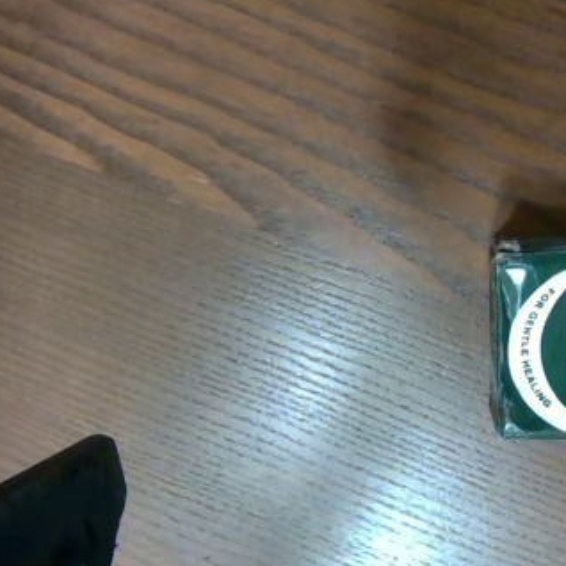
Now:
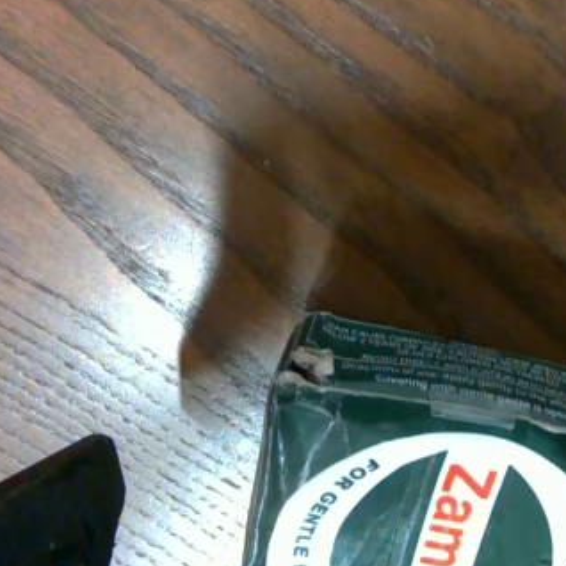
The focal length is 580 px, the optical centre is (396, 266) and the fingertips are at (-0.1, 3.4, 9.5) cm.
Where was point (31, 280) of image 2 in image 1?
[345, 267]
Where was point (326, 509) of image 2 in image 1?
[533, 323]
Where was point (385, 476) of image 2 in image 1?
[558, 296]
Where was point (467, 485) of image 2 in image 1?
out of view
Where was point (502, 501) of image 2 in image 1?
out of view
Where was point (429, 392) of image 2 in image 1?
out of view
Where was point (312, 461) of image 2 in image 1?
[521, 295]
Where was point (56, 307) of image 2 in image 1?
[359, 278]
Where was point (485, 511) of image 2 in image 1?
out of view
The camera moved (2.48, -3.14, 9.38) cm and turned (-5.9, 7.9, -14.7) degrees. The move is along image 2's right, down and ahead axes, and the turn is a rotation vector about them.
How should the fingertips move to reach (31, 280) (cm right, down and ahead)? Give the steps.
Match in image 1: (345, 267)
Lens distortion: small
Corrected for the turn = (345, 267) rotated by (5.9, -7.9, 14.7) degrees = (272, 183)
Shift in x = 272 - 31 = 241 px
Pixels from centre = 272 - 396 = -124 px
Depth = (focal length × move right - pixels from centre × move ahead) / shift = (580 × 2.48 - (-124) × 9.38) / 241 = (1438.4 - (-1163.12)) / 241 = 2601.52 / 241 = 10.8 cm
Right of the camera = (x - centre x) × depth / focal length = (31 - 396) × 10.8 / 580 = -6.8 cm
Down from the camera = (y - centre y) × depth / focal length = (280 - 266) × 10.8 / 580 = 0.3 cm
From the fingertips = (right, down, depth) - fingertips = (-6.8, 0.3, 10.8) - (-0.1, 3.4, 9.5) = (-6.7, -3.1, 1.3) cm
Between the fingers? no
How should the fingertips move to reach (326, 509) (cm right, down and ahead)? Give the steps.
Match in image 1: (533, 323)
Lens distortion: small
Corrected for the turn = (533, 323) rotated by (5.9, -7.9, 14.7) degrees = (440, 285)
Shift in y = 285 - 509 = -224 px
Pixels from centre = 285 - 266 = 19 px
Depth = (focal length × move down - pixels from centre × move ahead) / shift = (580 × (-3.14) - 19 × 9.38) / (-224) = (-1821.2 - 178.22) / (-224) = -1999.42 / (-224) = 8.9 cm
Right of the camera = (x - centre x) × depth / focal length = (326 - 396) × 8.9 / 580 = -1.1 cm
Down from the camera = (y - centre y) × depth / focal length = (509 - 266) × 8.9 / 580 = 3.7 cm
From the fingertips = (right, down, depth) - fingertips = (-1.1, 3.7, 8.9) - (-0.1, 3.4, 9.5) = (-1.0, 0.3, -0.6) cm
Between the fingers? yes
